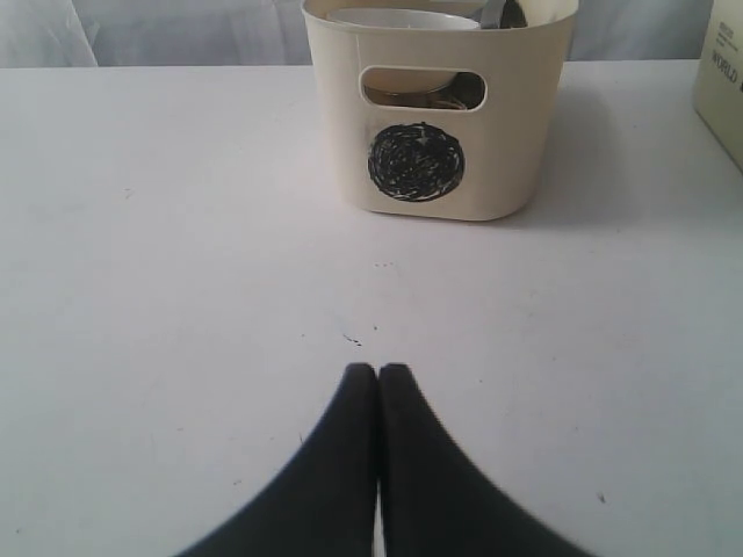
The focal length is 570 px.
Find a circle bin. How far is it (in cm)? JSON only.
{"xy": [462, 165], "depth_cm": 38.5}
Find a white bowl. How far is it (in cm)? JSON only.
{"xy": [390, 80], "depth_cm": 37.3}
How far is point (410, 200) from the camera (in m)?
0.413
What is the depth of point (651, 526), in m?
0.244
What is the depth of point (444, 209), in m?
0.414
